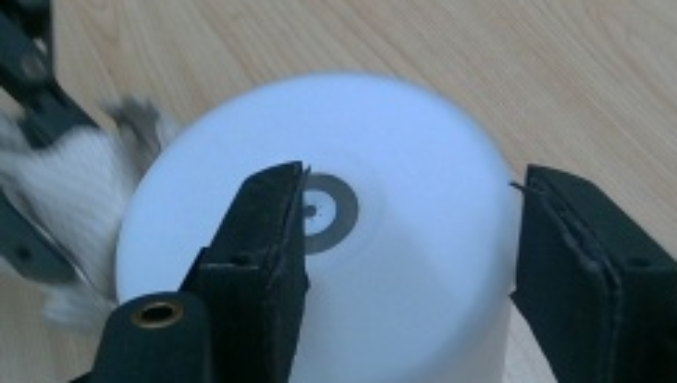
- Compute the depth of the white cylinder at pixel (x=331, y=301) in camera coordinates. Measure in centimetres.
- 9.5 centimetres
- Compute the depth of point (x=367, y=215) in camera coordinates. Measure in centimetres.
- 11.5 centimetres
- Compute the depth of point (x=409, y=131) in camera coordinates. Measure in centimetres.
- 13.0 centimetres
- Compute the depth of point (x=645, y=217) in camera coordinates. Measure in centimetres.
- 23.9 centimetres
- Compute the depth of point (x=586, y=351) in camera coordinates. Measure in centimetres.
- 7.6 centimetres
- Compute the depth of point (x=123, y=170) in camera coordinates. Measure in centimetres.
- 15.5 centimetres
